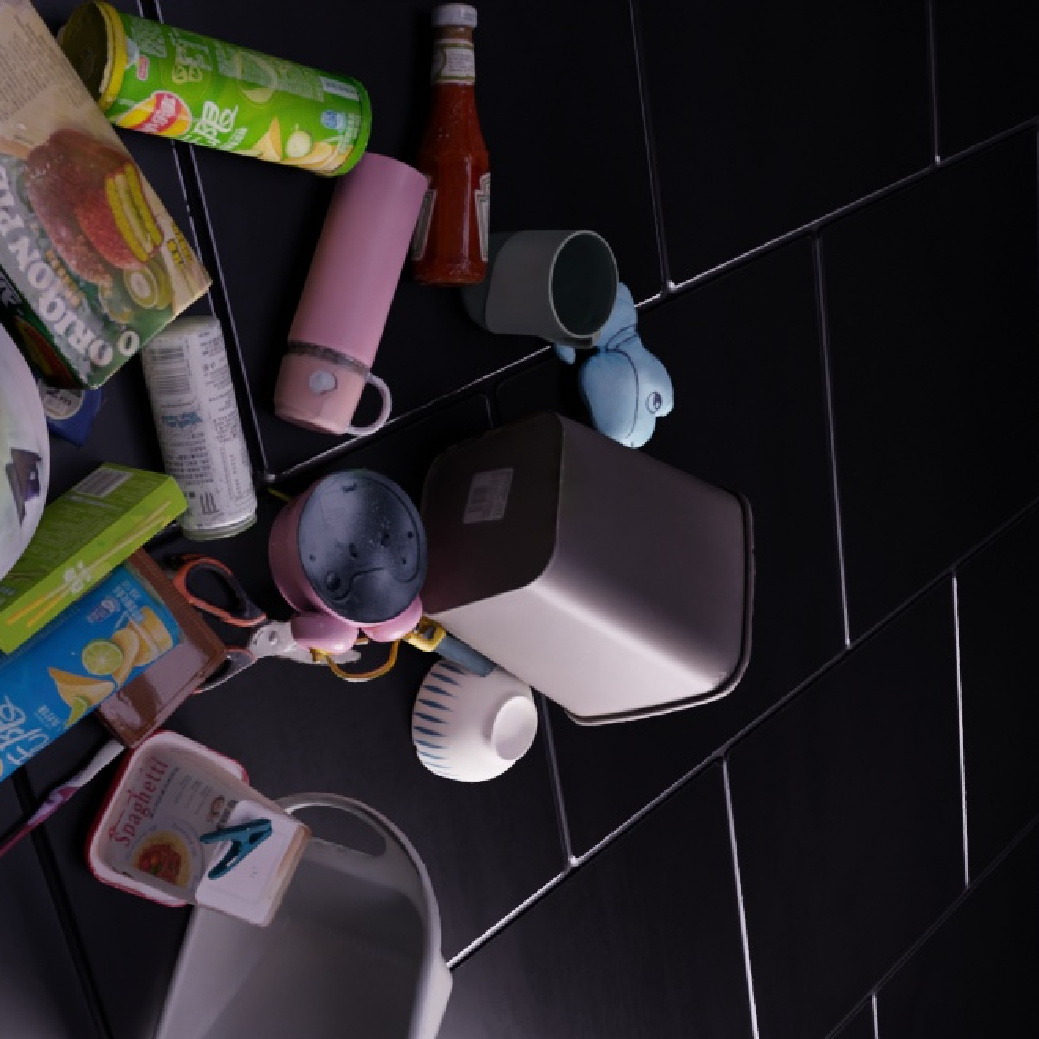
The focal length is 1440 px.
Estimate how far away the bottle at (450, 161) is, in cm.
110.4
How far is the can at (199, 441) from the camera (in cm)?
99.3
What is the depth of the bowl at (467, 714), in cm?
123.5
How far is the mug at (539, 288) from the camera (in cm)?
116.2
